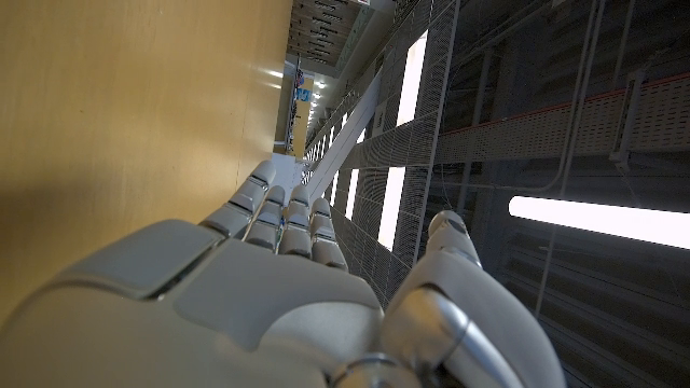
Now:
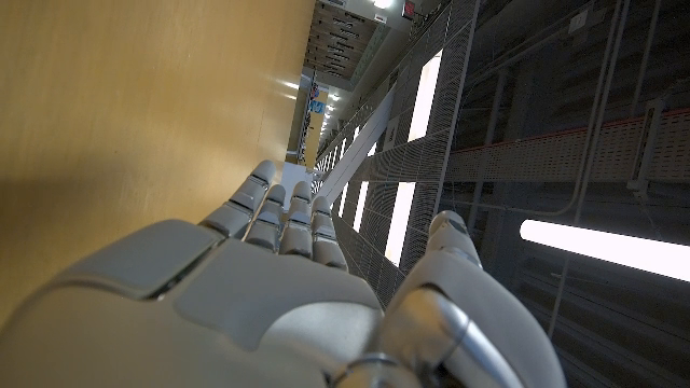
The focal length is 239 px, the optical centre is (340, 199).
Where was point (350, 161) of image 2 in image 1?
[340, 149]
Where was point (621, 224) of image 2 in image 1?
[603, 196]
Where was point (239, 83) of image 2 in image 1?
[220, 58]
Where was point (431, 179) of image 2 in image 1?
[421, 162]
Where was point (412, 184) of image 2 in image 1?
[402, 169]
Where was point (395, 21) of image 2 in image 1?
[378, 2]
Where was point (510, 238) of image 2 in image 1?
[499, 216]
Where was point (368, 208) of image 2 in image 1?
[359, 195]
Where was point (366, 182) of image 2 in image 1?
[356, 170]
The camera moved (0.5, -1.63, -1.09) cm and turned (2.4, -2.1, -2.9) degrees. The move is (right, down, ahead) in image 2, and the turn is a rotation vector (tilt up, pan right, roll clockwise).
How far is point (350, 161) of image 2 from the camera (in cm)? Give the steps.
In image 1: (340, 149)
Lens distortion: small
Corrected for the turn = (340, 149) rotated by (-2.4, 2.1, 2.9) degrees = (351, 160)
Parallax in x = 351 - 350 = 1 px, too small to triangulate
Depth by eye ≈ 606.5 cm
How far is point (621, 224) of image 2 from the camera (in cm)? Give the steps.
In image 1: (603, 196)
Lens distortion: small
Corrected for the turn = (603, 196) rotated by (-2.4, 2.1, 2.9) degrees = (623, 220)
Parallax in y = 220 - 224 = -4 px, too small to triangulate
Depth by eye ≈ 211.8 cm
